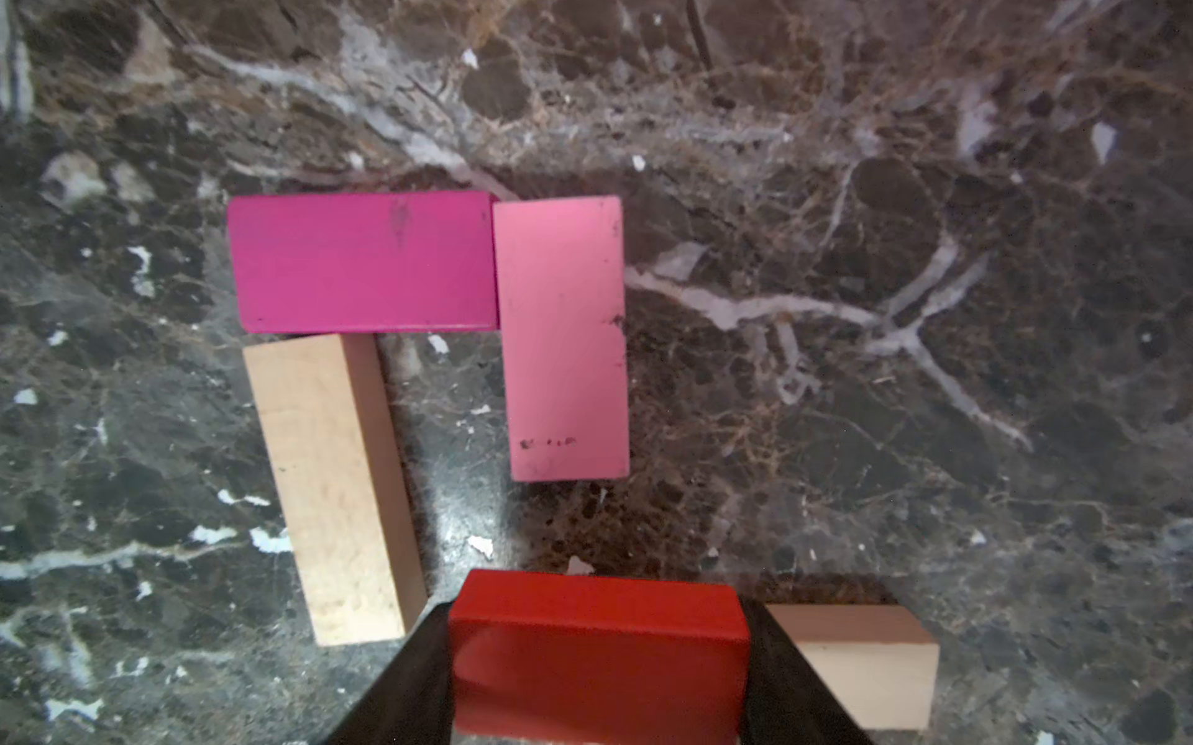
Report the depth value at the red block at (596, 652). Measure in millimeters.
About 80 millimeters.
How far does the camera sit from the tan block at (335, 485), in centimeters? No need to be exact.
About 10 centimeters.
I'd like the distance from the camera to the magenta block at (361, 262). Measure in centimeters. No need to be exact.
About 9 centimeters.
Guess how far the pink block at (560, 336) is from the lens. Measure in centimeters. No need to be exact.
About 10 centimeters.
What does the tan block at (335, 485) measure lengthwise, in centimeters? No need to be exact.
About 7 centimeters.
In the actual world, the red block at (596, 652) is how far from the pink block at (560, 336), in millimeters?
About 61 millimeters.
